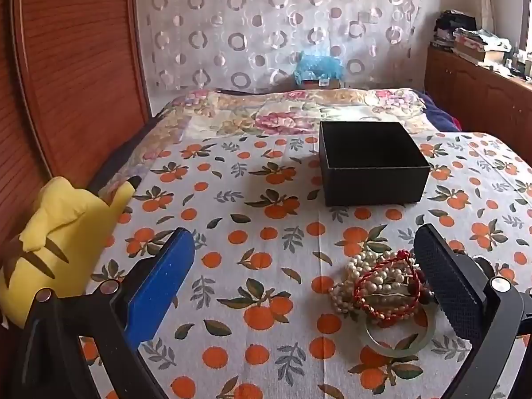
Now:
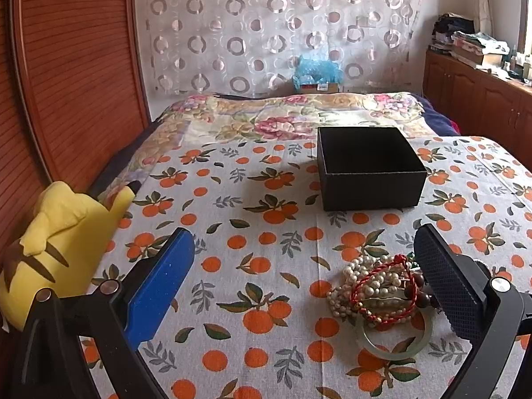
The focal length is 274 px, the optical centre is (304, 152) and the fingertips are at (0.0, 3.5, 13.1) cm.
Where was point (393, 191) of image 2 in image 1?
[395, 186]
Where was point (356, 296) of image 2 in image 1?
[359, 292]
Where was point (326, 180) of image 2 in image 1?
[328, 174]
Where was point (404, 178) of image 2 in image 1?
[407, 174]
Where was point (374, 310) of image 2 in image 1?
[377, 306]
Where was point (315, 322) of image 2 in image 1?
[317, 319]
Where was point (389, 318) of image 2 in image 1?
[391, 314]
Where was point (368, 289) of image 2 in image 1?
[371, 285]
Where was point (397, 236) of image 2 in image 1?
[399, 232]
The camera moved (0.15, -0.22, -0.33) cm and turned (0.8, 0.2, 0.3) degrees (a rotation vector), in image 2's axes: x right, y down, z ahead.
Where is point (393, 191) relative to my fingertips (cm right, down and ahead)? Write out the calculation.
Same point in image 1: (395, 186)
Lens distortion: small
Corrected for the turn = (395, 186) rotated by (-0.8, -0.2, -0.3) degrees = (394, 189)
Shift in y = 189 - 191 = -2 px, too small to triangulate
Depth by eye ≈ 32.0 cm
Right of the camera ≈ 10.9 cm
Down from the camera ≈ 4.9 cm
Offset = (right, down, depth) - fingertips = (10.9, 4.9, 32.0) - (0.0, 3.5, 13.1) = (10.9, 1.4, 18.9) cm
Would closing now pinch that exact spot? no
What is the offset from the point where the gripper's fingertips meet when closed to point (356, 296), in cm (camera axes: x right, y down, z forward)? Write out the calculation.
Same point in image 1: (359, 292)
Lens distortion: too large to triangulate
Depth by eye ≈ 20.8 cm
Right of the camera ≈ 4.5 cm
Down from the camera ≈ 12.4 cm
Offset = (right, down, depth) - fingertips = (4.5, 12.4, 20.8) - (0.0, 3.5, 13.1) = (4.5, 8.9, 7.7) cm
Would closing now pinch that exact spot? no
